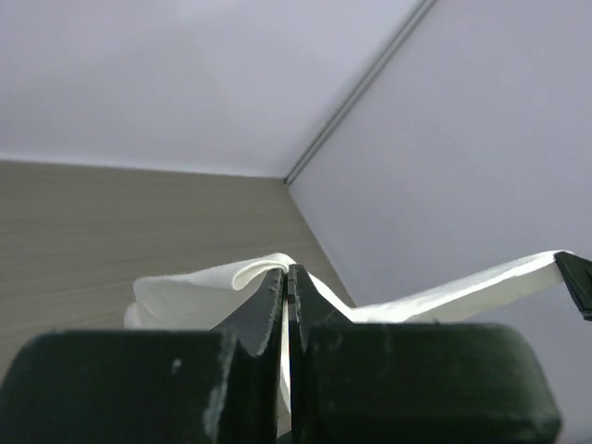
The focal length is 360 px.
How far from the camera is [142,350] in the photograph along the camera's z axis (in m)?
0.032

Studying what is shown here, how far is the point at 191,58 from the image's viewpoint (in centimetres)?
76.7

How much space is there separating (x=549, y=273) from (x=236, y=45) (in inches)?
28.72

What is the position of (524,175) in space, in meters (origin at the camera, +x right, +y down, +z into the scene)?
(0.516, -0.110, 0.814)

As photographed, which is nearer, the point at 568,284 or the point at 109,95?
the point at 568,284

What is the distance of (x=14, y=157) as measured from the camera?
0.744m

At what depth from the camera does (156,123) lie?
0.854m

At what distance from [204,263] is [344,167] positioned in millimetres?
551

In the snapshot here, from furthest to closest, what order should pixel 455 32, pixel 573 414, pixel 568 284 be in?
pixel 455 32, pixel 573 414, pixel 568 284

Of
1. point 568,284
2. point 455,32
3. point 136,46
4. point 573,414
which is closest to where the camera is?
point 568,284

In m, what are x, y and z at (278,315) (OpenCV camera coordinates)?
(-0.004, 0.023, 0.090)

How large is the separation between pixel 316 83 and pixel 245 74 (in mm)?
229

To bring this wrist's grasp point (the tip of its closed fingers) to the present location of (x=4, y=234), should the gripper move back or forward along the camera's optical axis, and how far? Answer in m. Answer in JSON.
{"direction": "forward", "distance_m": 0.491}

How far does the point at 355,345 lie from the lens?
0.108ft

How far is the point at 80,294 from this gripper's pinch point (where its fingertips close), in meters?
0.639

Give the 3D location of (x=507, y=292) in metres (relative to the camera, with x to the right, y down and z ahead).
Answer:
(0.281, 0.092, 0.481)

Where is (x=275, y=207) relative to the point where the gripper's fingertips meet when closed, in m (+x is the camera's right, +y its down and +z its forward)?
(-0.064, -0.069, 0.980)

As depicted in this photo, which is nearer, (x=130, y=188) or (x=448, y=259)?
(x=130, y=188)

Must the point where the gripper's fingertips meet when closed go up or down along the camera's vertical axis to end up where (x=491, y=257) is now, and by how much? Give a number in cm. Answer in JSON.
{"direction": "down", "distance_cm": 6.3}

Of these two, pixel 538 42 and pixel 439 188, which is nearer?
pixel 538 42

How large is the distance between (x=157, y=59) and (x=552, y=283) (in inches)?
31.26

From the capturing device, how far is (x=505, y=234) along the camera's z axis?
84.7cm

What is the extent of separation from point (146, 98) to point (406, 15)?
703mm

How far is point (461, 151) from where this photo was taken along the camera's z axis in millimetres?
907

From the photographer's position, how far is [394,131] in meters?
1.032

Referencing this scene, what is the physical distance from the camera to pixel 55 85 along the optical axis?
676 mm

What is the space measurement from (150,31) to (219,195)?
1.474ft
